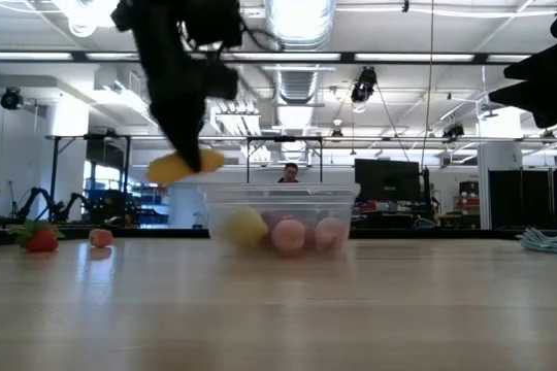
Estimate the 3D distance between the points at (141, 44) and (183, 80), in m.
0.112
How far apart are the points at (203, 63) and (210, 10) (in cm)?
6.3
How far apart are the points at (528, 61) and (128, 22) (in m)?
0.468
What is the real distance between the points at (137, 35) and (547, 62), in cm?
46.0
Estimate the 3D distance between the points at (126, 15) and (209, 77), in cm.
12.2
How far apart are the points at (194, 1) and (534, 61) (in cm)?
39.3
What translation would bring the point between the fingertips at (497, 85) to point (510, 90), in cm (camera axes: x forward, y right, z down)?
2.0, 2.8, 0.0
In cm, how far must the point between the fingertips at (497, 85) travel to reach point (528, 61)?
4.0
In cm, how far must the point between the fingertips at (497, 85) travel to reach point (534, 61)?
4.3
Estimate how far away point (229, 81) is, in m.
0.424
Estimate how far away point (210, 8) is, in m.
0.410
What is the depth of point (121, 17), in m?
0.405
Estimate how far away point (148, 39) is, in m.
0.399
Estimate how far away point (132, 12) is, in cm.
40.2
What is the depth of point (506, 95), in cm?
41.7
